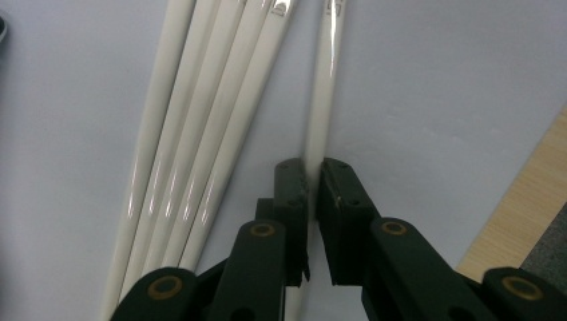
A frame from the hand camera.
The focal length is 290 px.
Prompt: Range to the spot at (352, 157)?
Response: ~108 millimetres

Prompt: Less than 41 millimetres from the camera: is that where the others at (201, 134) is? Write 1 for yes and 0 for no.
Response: 0

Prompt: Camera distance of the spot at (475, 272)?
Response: ~137 millimetres

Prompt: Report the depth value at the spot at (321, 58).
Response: ~100 millimetres

